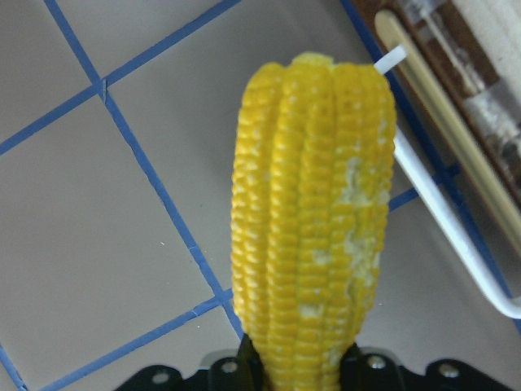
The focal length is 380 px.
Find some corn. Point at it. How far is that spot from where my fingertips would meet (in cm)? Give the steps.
Where the fingertips would meet: pixel (291, 332), depth: about 16.0 cm
Corn: pixel (313, 162), depth: about 9.7 cm
Ahead = object depth - fingertip depth = 9.7 - 16.0 = -6.3 cm
Right of the fingertips: about 0.1 cm
Down from the fingertips: about -6.6 cm
Straight-line distance = sqrt(ahead^2 + right^2 + down^2) = sqrt((-6.3)^2 + 0.1^2 + (-6.6)^2) = 9.1 cm
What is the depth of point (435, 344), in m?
0.370
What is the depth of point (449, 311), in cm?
36.6
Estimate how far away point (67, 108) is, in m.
0.373
